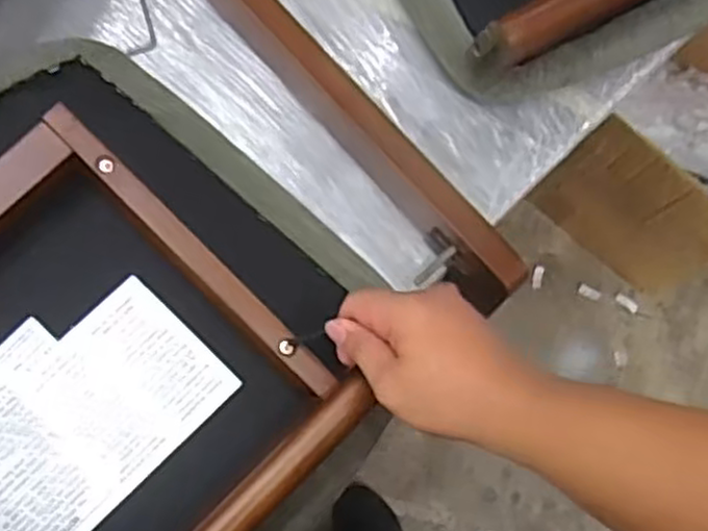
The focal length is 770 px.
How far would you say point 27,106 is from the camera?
24.58 inches

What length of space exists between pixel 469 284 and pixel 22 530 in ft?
1.403

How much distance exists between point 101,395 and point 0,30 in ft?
1.178

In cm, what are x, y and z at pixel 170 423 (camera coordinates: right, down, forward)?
(-14.1, 12.1, 56.5)

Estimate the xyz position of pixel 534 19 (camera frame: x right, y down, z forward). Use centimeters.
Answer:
(14.9, -20.6, 70.8)

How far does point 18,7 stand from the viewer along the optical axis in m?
0.697

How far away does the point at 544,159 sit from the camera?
74.3cm

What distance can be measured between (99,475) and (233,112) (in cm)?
34.4

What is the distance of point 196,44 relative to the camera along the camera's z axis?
710 mm

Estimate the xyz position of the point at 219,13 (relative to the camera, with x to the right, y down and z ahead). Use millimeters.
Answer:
(-126, -229, 724)

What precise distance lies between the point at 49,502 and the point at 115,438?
6.7 centimetres

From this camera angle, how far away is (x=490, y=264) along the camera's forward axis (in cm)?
73.0

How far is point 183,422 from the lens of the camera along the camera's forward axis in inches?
22.24

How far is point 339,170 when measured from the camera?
2.355 feet

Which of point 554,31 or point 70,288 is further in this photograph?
point 554,31

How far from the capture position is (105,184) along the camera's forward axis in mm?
575

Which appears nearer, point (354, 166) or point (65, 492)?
point (65, 492)

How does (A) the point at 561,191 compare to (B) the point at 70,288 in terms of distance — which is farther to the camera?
(A) the point at 561,191

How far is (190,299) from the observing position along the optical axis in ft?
1.942

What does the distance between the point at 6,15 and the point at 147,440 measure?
41.5 cm

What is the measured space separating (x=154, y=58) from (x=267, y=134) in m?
0.120
